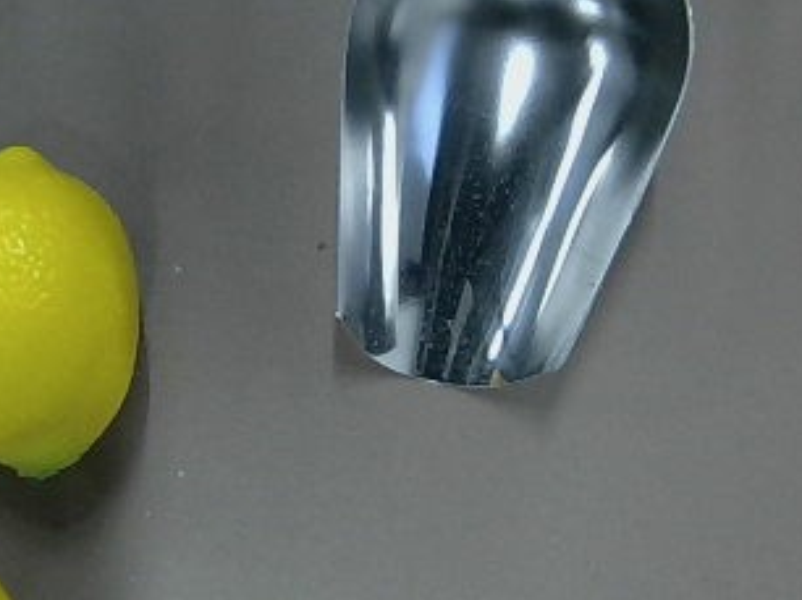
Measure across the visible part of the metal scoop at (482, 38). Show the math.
Physical span ≈ 9.7 cm
Edge pixels: (348, 29), (691, 54)
Span in pixels = √((691 − 348)² + (54 − 29)²) = 344 px
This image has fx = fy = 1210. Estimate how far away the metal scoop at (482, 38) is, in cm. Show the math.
Distance = focal length × physical span ÷ span in pixels = 1210 × 9.7 ÷ 344 = 34.1 cm
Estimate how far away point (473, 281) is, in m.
0.358
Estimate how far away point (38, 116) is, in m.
0.382
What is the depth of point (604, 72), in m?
0.345
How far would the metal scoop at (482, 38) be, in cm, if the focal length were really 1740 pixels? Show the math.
Distance = focal length × physical span ÷ span in pixels = 1740 × 9.7 ÷ 344 = 49.1 cm
